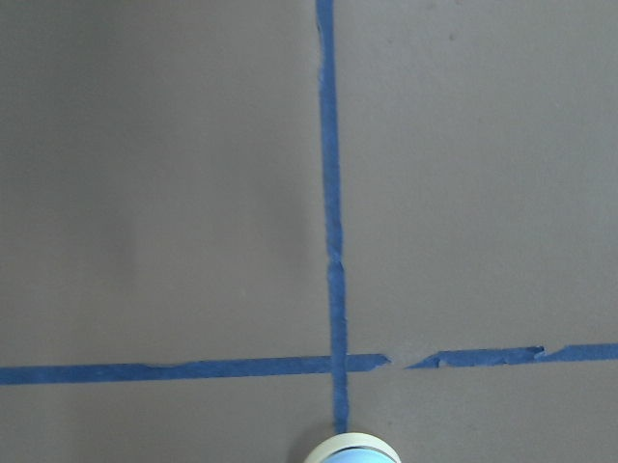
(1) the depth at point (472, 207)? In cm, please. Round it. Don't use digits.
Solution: twenty-seven centimetres
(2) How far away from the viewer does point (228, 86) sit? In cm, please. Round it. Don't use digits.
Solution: twenty-six centimetres
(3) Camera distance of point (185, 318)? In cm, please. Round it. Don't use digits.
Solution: twenty-six centimetres
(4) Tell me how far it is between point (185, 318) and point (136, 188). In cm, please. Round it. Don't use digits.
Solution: eight centimetres
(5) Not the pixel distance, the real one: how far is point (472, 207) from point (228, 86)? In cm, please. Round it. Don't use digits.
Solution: sixteen centimetres
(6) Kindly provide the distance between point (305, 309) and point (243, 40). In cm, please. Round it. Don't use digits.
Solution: sixteen centimetres
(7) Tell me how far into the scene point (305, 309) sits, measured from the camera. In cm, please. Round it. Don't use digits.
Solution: twenty-six centimetres
